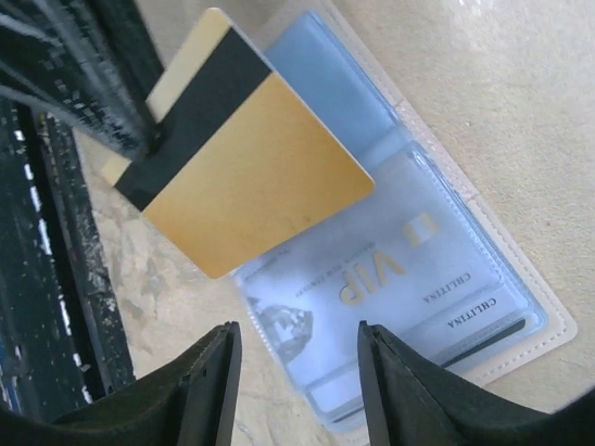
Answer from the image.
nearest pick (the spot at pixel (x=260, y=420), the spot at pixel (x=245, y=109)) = The spot at pixel (x=245, y=109).
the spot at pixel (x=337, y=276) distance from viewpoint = 0.176 m.
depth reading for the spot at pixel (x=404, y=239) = 0.164 m.
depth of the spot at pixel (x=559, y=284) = 0.160 m.
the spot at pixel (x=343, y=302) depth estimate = 0.175 m.
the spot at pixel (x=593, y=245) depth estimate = 0.153 m.
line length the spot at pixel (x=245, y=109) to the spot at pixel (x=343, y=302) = 0.090 m.
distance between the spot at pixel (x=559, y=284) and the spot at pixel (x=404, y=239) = 0.056 m.
